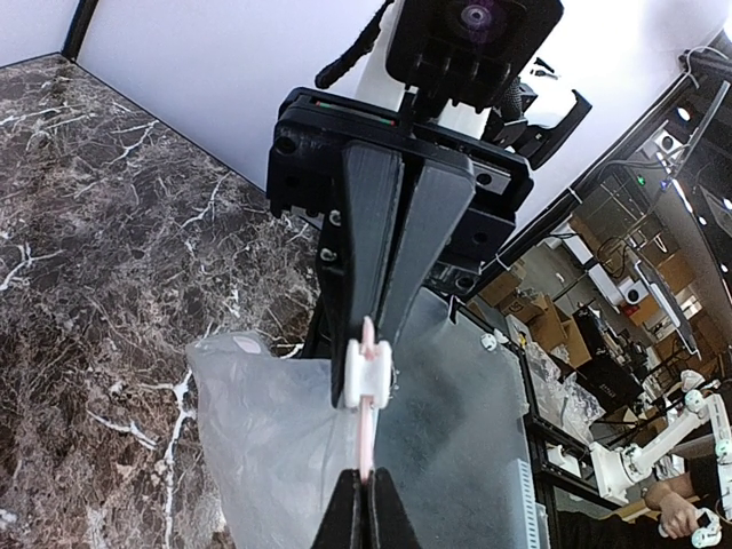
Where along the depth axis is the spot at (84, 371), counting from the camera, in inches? ~11.7 inches
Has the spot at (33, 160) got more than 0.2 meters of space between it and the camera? Yes
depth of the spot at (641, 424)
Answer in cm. ~261.3 centimeters
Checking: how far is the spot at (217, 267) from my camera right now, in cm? ~49.6 centimeters
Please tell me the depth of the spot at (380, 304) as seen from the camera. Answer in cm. ~11.1 centimeters
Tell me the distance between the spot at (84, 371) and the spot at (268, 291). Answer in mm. ~275 millimeters
